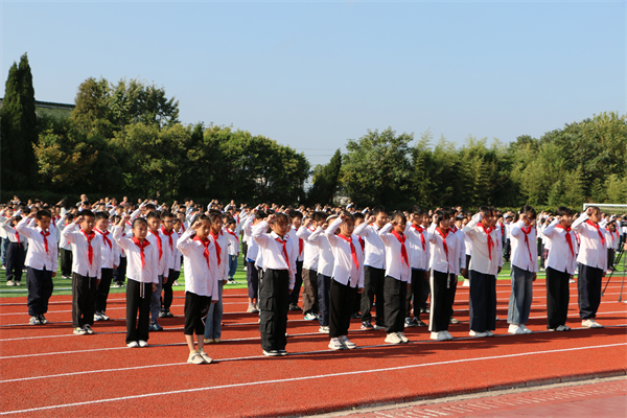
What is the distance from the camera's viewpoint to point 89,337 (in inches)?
341

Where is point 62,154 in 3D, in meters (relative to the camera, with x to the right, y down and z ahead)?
(-15.18, -3.31, 34.12)

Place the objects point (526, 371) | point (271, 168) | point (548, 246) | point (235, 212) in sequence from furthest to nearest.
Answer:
1. point (271, 168)
2. point (235, 212)
3. point (548, 246)
4. point (526, 371)

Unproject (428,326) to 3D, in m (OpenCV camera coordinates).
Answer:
(1.98, 2.01, 9.68)

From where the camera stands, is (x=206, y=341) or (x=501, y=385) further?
(x=206, y=341)

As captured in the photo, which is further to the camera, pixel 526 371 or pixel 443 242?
pixel 443 242

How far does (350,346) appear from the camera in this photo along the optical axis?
814 cm

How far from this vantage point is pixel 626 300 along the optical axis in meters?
14.2

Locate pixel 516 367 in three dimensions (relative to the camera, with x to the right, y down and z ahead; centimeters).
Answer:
(264, 205, 733)

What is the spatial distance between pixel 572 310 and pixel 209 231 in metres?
8.87

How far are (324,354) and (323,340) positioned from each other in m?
0.95

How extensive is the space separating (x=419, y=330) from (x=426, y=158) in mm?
43159

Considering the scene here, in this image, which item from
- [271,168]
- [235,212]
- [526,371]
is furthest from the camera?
[271,168]

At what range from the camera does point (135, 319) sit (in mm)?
7953

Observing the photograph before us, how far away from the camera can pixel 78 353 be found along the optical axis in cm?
760

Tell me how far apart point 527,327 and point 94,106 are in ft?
143

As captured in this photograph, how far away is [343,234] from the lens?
826cm

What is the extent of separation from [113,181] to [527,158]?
44178mm

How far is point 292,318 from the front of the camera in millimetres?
10797

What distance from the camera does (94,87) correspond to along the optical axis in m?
47.2

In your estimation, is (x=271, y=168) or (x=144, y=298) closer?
(x=144, y=298)

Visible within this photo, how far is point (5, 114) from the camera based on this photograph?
112 ft

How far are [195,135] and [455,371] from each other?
118ft
